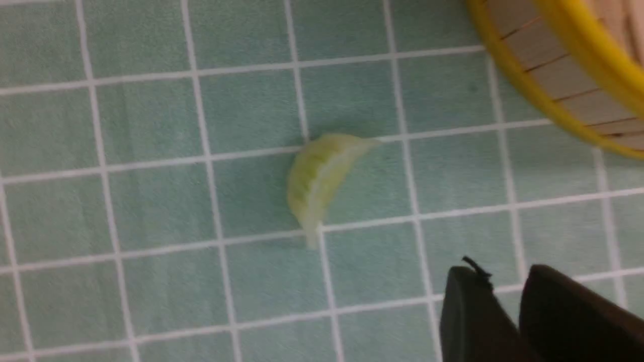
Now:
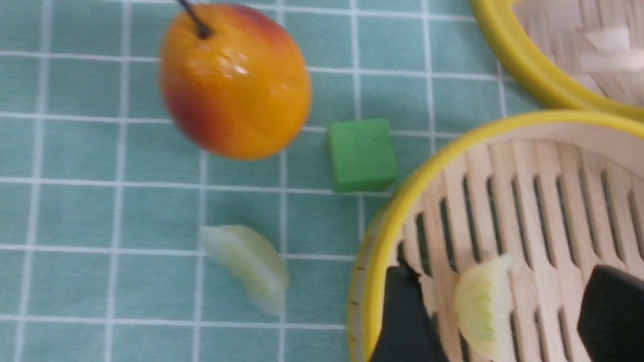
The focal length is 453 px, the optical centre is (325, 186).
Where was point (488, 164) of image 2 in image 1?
out of view
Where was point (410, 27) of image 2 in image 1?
out of view
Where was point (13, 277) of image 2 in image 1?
out of view
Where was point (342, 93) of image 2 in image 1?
out of view
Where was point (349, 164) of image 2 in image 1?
out of view
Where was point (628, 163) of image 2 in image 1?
out of view
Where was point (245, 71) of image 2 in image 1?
out of view
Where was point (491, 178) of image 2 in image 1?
out of view
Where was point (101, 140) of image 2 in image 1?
out of view
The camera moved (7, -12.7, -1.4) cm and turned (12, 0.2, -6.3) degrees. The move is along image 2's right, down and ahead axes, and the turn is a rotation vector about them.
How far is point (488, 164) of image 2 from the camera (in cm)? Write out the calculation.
In image 1: out of view, so can't triangulate
Depth ≈ 24.6 cm
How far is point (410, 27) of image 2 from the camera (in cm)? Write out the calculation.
In image 1: out of view, so can't triangulate
Depth ≈ 29.7 cm
